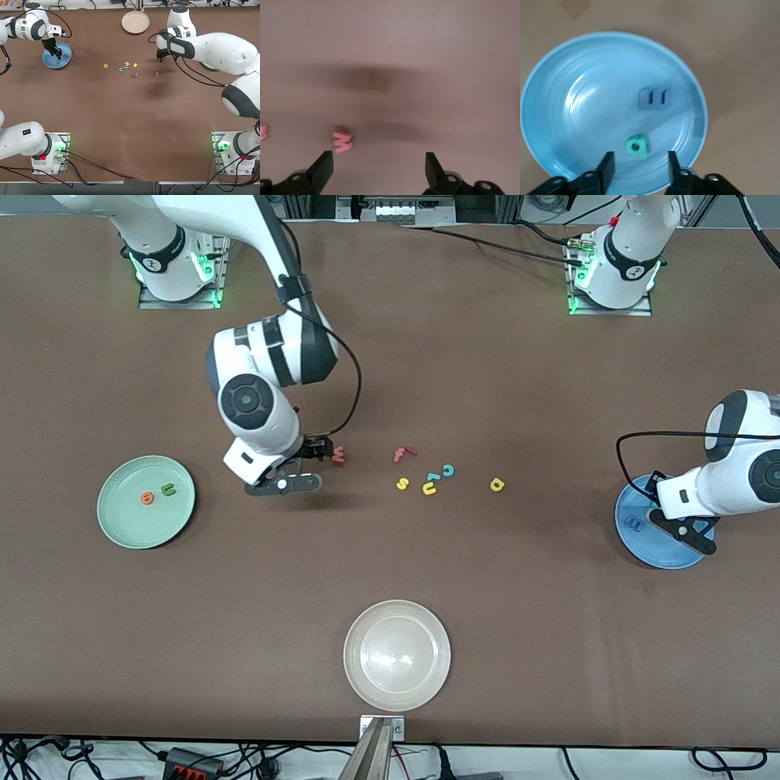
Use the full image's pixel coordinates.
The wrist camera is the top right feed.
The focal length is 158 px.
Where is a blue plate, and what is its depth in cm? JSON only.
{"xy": [552, 122], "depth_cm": 17.6}
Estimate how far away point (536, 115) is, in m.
0.166
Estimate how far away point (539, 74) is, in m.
0.151
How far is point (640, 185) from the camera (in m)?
0.206
